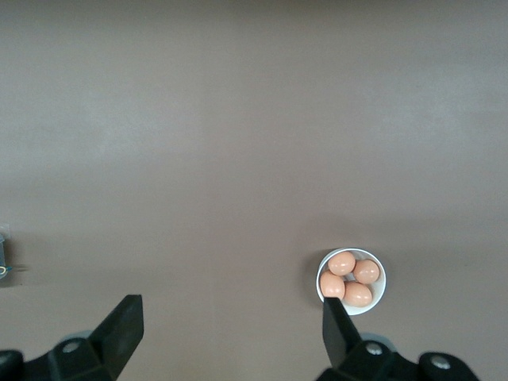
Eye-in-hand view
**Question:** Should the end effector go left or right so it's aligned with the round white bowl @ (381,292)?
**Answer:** right

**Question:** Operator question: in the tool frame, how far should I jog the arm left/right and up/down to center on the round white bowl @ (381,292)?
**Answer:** right 230 mm / down 155 mm

